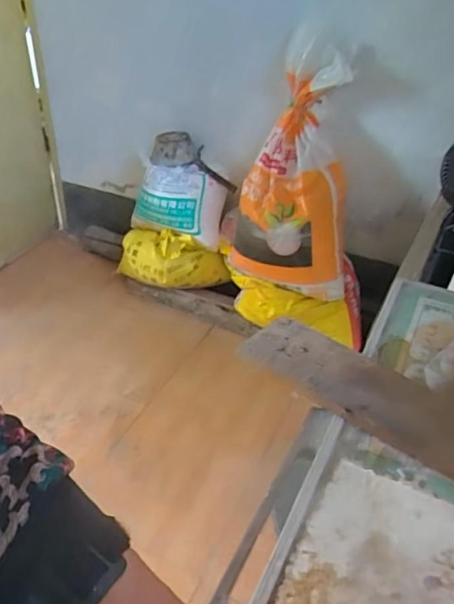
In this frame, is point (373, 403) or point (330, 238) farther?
point (330, 238)

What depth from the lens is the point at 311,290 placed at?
1630mm

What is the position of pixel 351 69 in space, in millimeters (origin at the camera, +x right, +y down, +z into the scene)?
(348, -651, 1395)

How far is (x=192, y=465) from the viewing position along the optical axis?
166.5 centimetres

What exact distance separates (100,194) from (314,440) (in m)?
1.955

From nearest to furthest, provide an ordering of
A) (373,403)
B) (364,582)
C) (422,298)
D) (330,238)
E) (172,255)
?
1. (364,582)
2. (373,403)
3. (422,298)
4. (330,238)
5. (172,255)

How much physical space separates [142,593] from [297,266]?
1.399m

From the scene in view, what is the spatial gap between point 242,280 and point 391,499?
136.1 centimetres

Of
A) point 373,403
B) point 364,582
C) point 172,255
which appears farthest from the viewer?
point 172,255

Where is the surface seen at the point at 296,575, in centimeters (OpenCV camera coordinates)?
(5.8, 22.7, 41.4)

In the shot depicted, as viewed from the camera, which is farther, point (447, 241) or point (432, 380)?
point (447, 241)

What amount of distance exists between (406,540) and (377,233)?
1.526 metres

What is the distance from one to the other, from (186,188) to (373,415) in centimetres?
134.0

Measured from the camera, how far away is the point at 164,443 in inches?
66.75

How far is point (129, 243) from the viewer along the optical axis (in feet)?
6.064

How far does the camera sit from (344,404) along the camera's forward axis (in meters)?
0.547

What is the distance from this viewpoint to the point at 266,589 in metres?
0.402

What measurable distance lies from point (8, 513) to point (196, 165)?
5.332ft

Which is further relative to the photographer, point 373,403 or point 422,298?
point 422,298

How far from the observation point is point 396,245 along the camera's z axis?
6.028 feet

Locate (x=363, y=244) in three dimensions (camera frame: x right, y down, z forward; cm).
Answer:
(50.7, -21.3, 185.8)

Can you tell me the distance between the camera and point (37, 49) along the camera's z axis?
2056mm

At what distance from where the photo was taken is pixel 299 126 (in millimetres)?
1652
